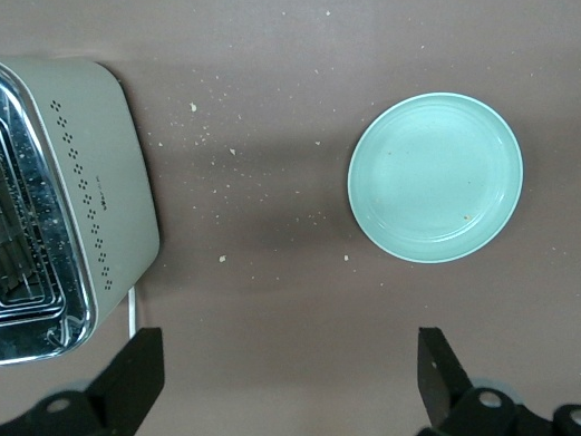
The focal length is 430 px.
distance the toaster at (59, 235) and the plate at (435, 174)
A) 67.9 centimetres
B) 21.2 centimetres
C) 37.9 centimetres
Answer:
C
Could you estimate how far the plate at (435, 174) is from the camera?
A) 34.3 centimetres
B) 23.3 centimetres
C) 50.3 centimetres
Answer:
C
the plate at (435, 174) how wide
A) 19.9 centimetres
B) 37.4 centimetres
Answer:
A
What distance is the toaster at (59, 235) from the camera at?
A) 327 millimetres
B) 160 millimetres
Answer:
A
